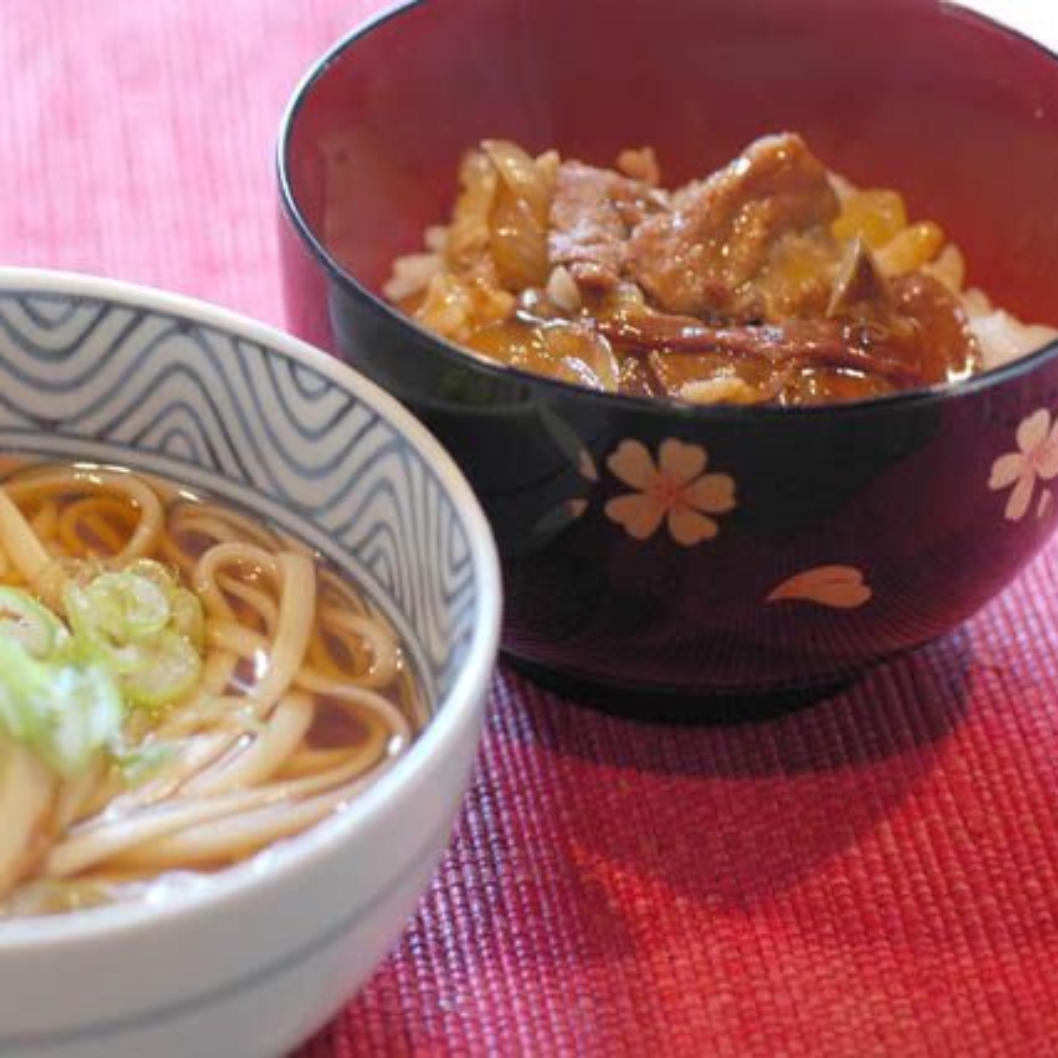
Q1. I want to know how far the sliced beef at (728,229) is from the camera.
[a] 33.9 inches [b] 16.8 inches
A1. [b]

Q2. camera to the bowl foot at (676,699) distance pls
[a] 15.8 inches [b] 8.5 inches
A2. [a]

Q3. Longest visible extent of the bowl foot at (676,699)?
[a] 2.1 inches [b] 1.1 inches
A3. [a]

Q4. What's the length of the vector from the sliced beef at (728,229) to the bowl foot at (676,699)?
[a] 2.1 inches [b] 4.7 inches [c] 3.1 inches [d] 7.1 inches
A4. [c]

